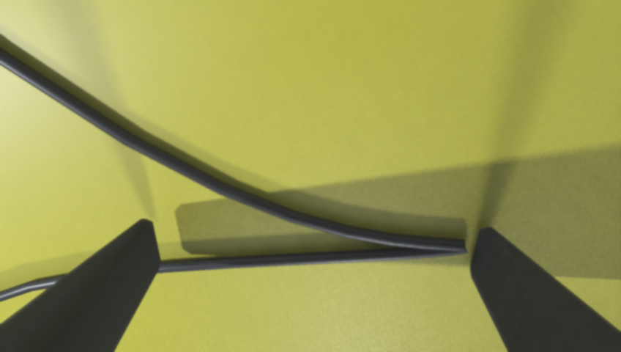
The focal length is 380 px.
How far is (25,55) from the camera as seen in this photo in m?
0.084

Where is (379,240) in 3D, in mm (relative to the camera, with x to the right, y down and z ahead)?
(18, 16, 96)

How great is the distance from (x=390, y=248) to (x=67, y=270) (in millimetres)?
96

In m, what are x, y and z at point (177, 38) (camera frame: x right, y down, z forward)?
(-0.028, -0.029, 0.080)

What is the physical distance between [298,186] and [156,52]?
4.4 cm

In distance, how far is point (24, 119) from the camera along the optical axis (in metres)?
0.091

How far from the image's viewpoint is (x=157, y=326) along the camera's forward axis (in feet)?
0.402

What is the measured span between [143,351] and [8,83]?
92mm

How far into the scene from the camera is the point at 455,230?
0.097 metres

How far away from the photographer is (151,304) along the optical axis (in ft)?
0.387

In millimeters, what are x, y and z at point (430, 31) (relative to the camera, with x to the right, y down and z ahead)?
(24, -29, 75)

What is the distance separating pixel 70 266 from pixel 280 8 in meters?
0.097

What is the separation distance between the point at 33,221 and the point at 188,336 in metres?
0.058

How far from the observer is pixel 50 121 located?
0.091m

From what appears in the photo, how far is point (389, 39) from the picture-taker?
7.7 centimetres

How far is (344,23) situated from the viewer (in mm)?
76

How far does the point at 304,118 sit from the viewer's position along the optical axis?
0.282ft
